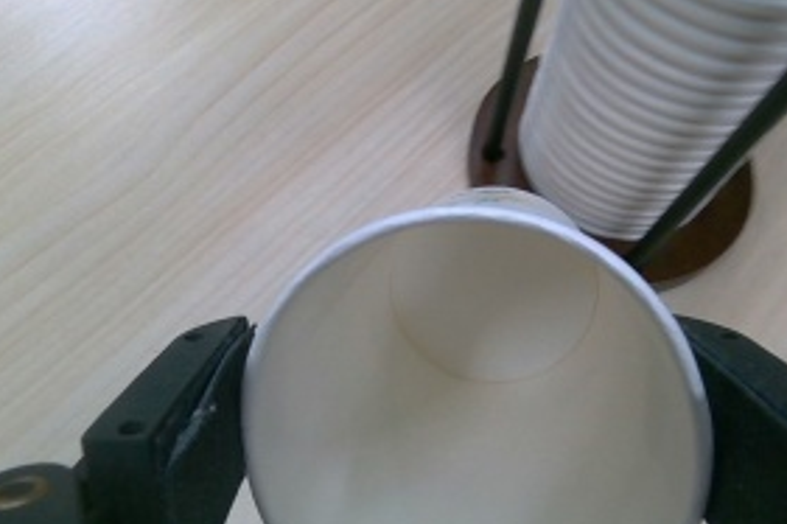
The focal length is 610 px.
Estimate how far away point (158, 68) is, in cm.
24.5
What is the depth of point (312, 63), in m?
0.250
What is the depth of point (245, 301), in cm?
21.2
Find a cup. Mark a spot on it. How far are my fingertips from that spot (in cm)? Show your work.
Where the fingertips would meet: at (447, 357), depth ~ 11.4 cm
Cup: at (480, 435), depth ~ 13.1 cm
Forward = object depth - fingertip depth = 13.1 - 11.4 = 1.7 cm
Right of the fingertips ~ 0.9 cm
Down from the fingertips ~ 1.8 cm
Straight-line distance = sqrt(forward**2 + right**2 + down**2) = sqrt(1.7**2 + 0.9**2 + 1.8**2) = 2.6 cm
